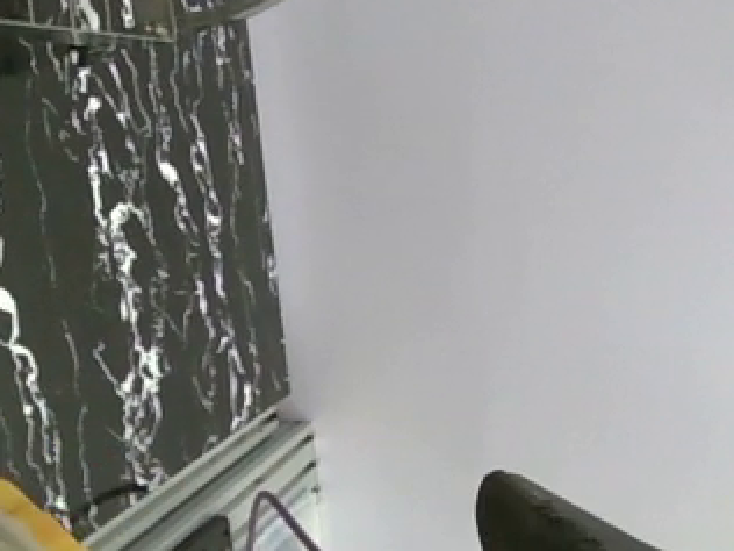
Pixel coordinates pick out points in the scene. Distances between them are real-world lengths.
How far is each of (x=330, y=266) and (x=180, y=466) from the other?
0.279 metres

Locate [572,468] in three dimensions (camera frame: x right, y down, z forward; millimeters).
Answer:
(189, 182, 871)

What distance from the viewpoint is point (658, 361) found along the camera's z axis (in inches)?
32.75

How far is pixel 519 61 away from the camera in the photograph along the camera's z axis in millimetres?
821

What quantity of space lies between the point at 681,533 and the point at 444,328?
11.10 inches

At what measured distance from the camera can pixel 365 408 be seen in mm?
921

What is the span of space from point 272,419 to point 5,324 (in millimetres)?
427

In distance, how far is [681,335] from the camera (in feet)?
2.697

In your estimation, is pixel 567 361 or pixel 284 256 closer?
pixel 567 361

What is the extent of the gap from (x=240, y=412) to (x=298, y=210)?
214 millimetres

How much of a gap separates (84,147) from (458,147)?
0.364 m

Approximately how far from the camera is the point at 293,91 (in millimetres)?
880

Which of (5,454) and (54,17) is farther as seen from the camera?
(54,17)

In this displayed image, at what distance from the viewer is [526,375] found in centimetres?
86.8

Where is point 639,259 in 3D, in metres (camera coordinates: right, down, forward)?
(0.230, -0.012, 0.822)

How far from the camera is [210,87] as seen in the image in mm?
787

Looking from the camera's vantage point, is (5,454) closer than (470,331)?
Yes

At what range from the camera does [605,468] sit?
0.863 meters

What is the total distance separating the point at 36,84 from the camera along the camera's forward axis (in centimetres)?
56.3

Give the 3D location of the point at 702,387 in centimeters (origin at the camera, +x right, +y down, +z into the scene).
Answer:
(28.6, 9.8, 82.4)

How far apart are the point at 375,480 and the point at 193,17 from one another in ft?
1.721

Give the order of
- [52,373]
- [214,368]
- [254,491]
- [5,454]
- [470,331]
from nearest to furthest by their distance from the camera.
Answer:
[5,454] < [52,373] < [214,368] < [254,491] < [470,331]

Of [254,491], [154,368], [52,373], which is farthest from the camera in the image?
[254,491]
